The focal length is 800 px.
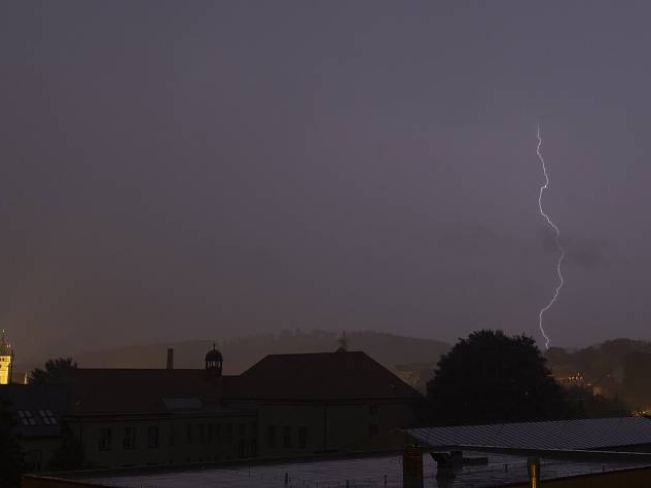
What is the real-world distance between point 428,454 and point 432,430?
42.9 ft

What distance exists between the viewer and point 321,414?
256 feet

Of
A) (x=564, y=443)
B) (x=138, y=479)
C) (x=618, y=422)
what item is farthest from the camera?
(x=618, y=422)

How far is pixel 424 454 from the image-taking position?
150 ft

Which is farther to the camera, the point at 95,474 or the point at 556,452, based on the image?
the point at 556,452

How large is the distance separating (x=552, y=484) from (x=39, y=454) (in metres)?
53.5

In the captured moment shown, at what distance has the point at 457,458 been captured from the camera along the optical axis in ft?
122

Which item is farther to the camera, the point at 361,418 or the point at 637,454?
the point at 361,418

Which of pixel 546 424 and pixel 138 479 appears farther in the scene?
pixel 546 424

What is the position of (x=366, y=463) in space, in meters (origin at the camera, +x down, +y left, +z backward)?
(10.77, -2.01, -39.13)

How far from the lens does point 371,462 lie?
39.7m

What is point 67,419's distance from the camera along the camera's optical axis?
71189 millimetres

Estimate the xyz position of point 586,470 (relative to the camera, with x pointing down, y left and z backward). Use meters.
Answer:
(10.08, -11.63, -35.87)

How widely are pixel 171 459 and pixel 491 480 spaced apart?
50911mm

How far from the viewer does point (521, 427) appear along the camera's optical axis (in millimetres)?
59669

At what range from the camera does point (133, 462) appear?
73824 millimetres

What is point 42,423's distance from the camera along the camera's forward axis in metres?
70.1

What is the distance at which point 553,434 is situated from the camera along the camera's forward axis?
192 ft

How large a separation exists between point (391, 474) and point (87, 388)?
4858 cm

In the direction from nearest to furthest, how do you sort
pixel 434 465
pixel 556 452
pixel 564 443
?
pixel 434 465
pixel 556 452
pixel 564 443

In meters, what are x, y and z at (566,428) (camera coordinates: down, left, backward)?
(14.05, -18.27, -61.11)

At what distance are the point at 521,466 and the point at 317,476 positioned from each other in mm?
10567

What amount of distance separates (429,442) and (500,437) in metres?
5.29
